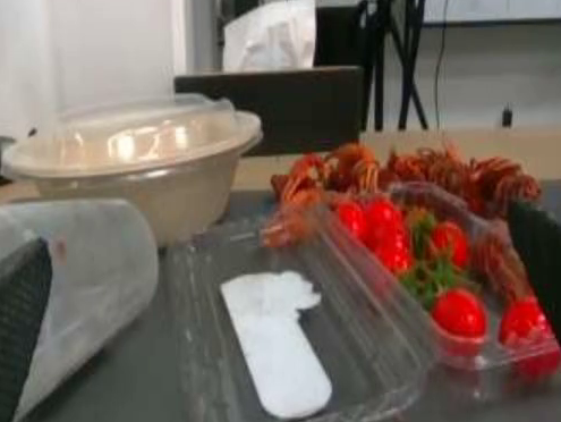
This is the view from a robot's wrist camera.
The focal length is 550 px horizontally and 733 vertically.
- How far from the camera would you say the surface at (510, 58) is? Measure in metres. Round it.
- 2.8 m
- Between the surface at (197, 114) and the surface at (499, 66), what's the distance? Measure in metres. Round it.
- 2.6 m
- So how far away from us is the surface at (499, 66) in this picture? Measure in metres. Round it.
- 2.8 m
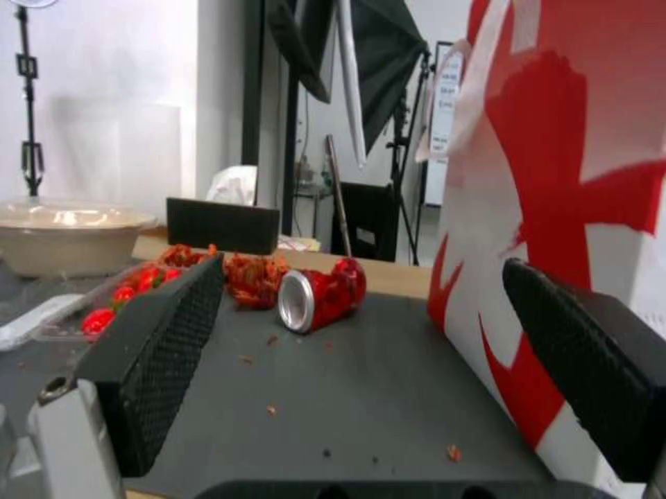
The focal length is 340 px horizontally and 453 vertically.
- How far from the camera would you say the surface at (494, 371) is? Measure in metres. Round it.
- 0.3 m
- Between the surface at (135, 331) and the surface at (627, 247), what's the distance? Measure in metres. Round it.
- 0.2 m
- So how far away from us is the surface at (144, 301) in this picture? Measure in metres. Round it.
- 0.1 m
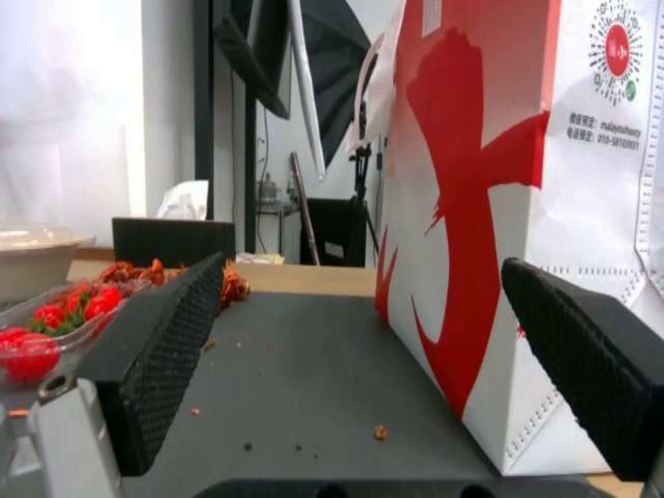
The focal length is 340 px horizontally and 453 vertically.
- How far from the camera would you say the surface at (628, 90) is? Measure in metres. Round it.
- 0.2 m
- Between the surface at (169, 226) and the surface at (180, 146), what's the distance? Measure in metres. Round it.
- 0.3 m
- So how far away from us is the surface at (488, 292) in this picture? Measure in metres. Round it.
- 0.2 m
